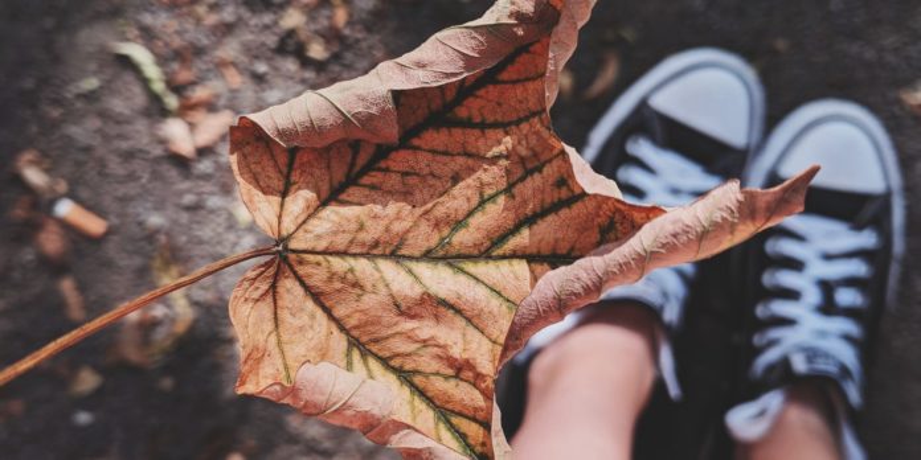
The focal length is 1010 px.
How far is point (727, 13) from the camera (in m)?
0.620
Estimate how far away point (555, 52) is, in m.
0.394
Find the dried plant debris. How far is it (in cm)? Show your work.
Location: (148, 72)
Endpoints: (123, 41), (177, 109)
Size in the image = sqrt((177 - 123)^2 + (109 - 41)^2) = 87 px
Actual size: about 5.1 cm
Depth = focal length * actual size / size in the image = 1010 * 5.1 / 87 = 59.2 cm
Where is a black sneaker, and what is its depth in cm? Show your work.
Location: (663, 171)
Endpoints: (510, 438), (724, 52)
Size in the image = sqrt((724 - 510)^2 + (438 - 52)^2) = 441 px
Actual size: about 28.9 cm
Depth = focal length * actual size / size in the image = 1010 * 28.9 / 441 = 66.2 cm
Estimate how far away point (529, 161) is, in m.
0.408
